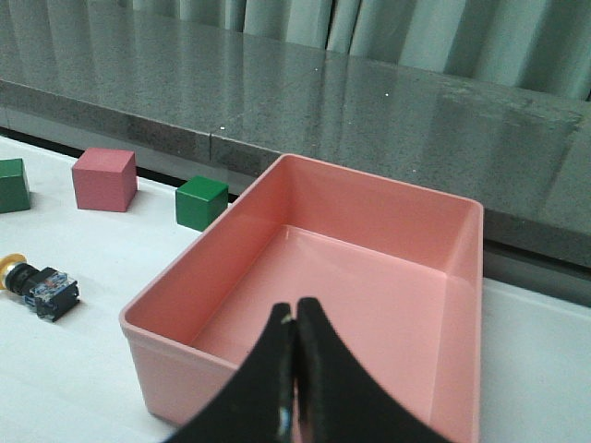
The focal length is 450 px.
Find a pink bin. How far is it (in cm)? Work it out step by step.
Position in the image: (167, 305)
Edge pixels: (149, 285), (481, 304)
Size in pixels = sqrt((481 - 149)^2 + (304 - 285)^2) = 333 px
Physical size: about 25.8 cm
Distance from the camera = focal length * physical size / size in pixels = 450 * 25.8 / 333 = 34.9 cm
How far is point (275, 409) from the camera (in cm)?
6.8
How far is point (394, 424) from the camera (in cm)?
6.4
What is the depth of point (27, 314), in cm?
43.1
